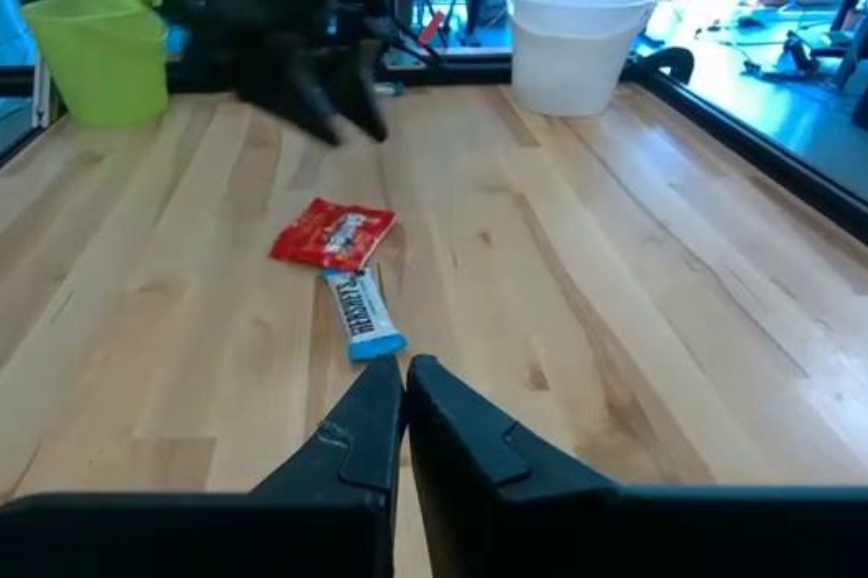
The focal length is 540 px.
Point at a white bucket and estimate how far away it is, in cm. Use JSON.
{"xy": [566, 66], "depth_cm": 57.9}
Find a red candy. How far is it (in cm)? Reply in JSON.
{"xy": [336, 232], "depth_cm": 41.5}
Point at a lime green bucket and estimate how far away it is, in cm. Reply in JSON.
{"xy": [97, 35], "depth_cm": 54.5}
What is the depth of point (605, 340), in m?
0.33
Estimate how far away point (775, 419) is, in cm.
27.7
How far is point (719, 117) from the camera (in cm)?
57.0
